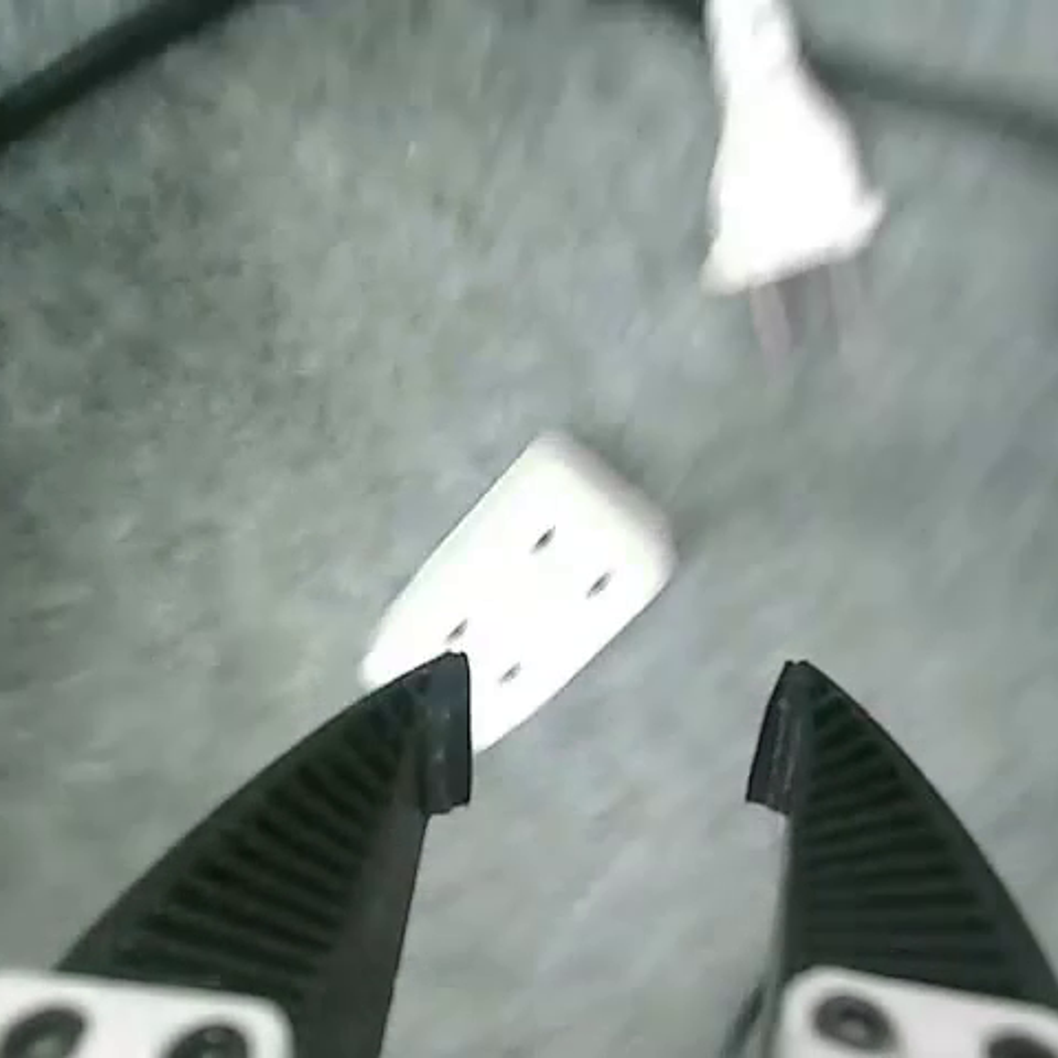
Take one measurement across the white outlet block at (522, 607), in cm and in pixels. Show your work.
Actual size ~ 3.4 cm
Edges: (444, 537), (585, 664)
Size in the image = sqrt((585 - 444)**2 + (664 - 537)**2) = 190 px
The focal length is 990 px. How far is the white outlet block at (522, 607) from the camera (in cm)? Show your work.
Distance from the camera = focal length * actual size / size in the image = 990 * 3.4 / 190 = 17.7 cm
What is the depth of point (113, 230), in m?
0.159
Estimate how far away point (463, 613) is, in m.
0.171
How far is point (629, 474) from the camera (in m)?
0.175
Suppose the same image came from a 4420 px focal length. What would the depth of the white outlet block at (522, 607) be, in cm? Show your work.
Distance from the camera = focal length * actual size / size in the image = 4420 * 3.4 / 190 = 79.1 cm
